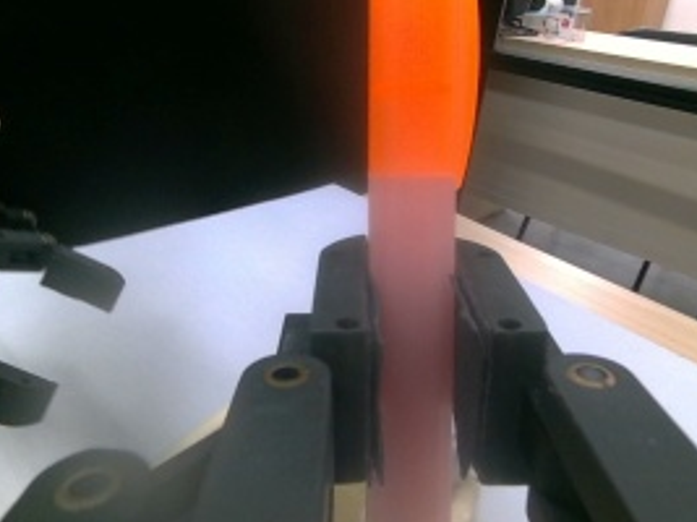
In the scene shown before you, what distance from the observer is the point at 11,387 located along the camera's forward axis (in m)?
0.215

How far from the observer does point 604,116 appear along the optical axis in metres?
1.412

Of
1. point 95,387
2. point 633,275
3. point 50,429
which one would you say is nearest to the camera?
point 50,429

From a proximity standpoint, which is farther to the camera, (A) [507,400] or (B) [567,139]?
(B) [567,139]

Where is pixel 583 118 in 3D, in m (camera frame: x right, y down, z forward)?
(0.609, -0.369, 1.451)

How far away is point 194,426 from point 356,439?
0.868 ft

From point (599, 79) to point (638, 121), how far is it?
343 millimetres

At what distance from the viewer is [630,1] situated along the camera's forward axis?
11.416 feet

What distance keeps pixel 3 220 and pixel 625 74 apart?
3.617 ft

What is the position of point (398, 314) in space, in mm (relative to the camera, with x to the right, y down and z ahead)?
(8, 8, 88)

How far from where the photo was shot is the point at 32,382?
8.66 inches

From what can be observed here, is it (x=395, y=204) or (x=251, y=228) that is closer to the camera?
(x=395, y=204)

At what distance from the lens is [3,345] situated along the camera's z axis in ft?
1.227

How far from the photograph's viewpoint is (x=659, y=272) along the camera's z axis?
180.0 cm

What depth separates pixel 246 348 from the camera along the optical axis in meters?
0.383

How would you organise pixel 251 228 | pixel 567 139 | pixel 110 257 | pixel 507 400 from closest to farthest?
pixel 507 400, pixel 110 257, pixel 251 228, pixel 567 139

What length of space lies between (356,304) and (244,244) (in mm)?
446

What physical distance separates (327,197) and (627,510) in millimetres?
589

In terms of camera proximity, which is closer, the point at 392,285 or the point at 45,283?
the point at 392,285

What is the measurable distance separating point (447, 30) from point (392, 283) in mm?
38

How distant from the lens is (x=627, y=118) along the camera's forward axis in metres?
1.374

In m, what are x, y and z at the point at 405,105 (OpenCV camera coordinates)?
(0.008, -0.023, 0.083)

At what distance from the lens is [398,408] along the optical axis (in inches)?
3.53
